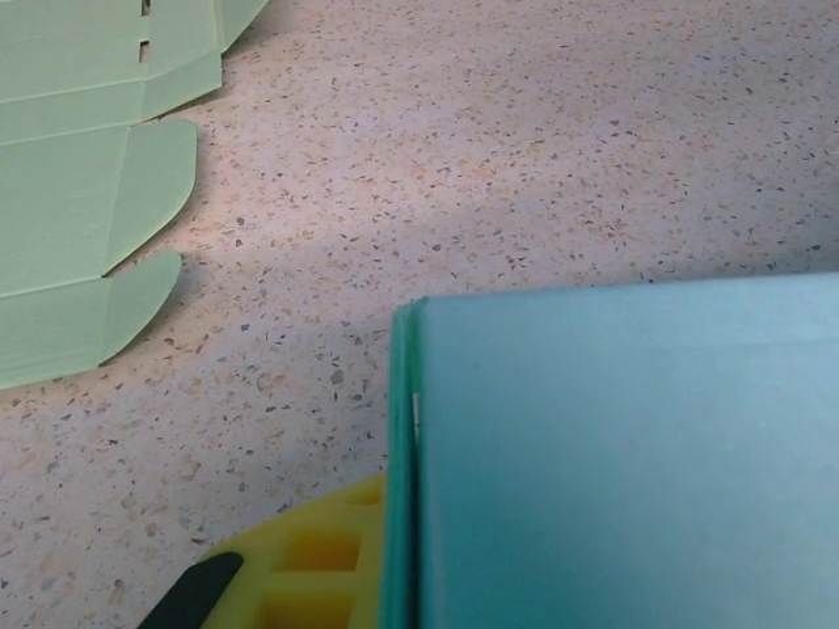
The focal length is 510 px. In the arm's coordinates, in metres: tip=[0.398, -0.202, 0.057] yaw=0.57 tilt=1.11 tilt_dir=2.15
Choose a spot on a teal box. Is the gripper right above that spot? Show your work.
Teal box: at (629, 459)
Going straight down, the gripper lands at: (426, 501)
Error right in the image ~ 0.021 m
Error up in the image ~ -0.010 m, ignoring height (the point only appears above the landing spot because of the viewpoint)
Image right, in the arm's axes = (cos(yaw), sin(yaw)) = (cos(0.57), sin(0.57)) = (0.842, 0.540)
Image up, in the arm's axes = (-sin(yaw), cos(yaw)) = (-0.540, 0.842)
Move = error right * image right + error up * image up = 0.021 * (0.842, 0.540) + (-0.010) * (-0.540, 0.842) = (0.023, 0.003) m
New position = tip + move = (0.398, -0.202) + (0.023, 0.003) = (0.421, -0.199) m
Length of the move = sqrt(0.023**2 + 0.003**2) = 0.023 m
Lined up (within 0.02 m)? 0.023 >= 0.02, so no
